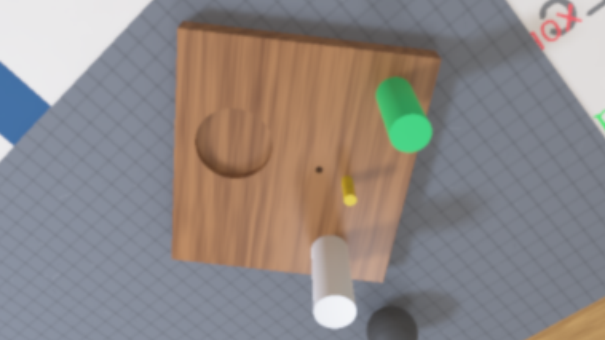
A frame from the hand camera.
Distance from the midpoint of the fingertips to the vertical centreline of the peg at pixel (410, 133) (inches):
2.6
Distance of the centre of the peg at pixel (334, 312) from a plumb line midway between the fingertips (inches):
4.6
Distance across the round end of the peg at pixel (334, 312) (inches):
1.0
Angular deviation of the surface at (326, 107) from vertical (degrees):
90
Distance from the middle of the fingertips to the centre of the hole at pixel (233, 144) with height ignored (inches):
1.7
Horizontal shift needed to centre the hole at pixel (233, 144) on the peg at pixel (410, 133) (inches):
4.2
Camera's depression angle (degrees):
62
